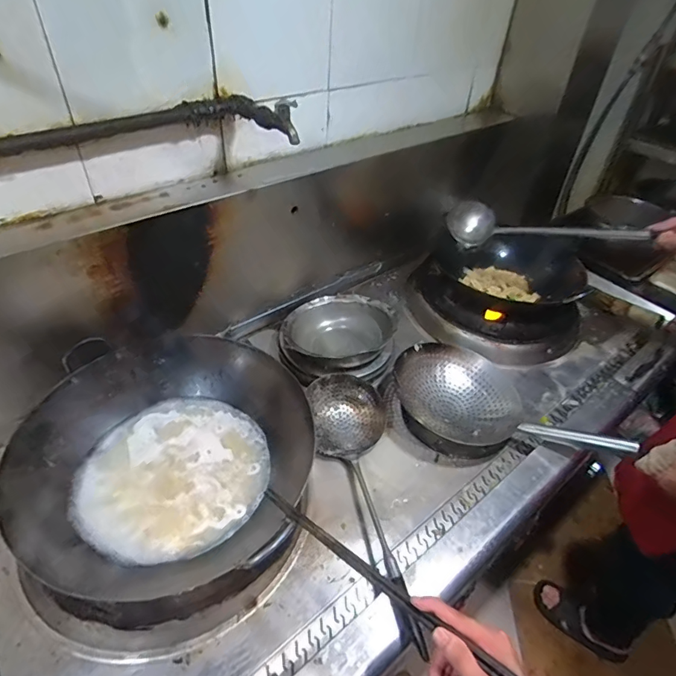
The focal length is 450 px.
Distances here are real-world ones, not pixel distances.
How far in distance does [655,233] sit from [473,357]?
0.502m

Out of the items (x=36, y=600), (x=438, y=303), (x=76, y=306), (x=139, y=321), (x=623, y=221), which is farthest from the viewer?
(x=623, y=221)

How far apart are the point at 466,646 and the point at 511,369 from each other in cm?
83.9

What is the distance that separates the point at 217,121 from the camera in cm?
96.6

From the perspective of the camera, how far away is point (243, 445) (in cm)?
86.4

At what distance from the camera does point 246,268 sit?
1130 mm

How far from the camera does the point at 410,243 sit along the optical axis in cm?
159.2

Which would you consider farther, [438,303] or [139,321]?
[438,303]

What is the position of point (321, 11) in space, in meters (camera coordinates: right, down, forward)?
(-0.041, -0.783, 1.070)

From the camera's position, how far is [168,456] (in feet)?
2.784

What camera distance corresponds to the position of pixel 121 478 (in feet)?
2.643

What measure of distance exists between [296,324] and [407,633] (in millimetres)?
752

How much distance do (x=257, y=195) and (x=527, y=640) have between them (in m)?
1.563

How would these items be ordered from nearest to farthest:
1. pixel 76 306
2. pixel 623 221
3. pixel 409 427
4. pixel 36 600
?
pixel 36 600 < pixel 76 306 < pixel 409 427 < pixel 623 221

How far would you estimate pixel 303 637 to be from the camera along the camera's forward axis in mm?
739

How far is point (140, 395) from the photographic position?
911mm

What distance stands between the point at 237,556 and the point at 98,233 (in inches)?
24.56

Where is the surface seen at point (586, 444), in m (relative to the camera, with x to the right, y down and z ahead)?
(0.525, 0.225, 0.959)

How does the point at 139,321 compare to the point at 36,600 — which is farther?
the point at 139,321

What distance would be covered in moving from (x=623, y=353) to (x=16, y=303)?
1563 millimetres

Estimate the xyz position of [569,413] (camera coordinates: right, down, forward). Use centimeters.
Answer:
(58.8, 19.2, 115.2)

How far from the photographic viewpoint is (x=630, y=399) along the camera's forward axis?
1.166 m

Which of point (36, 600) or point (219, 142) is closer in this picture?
point (36, 600)
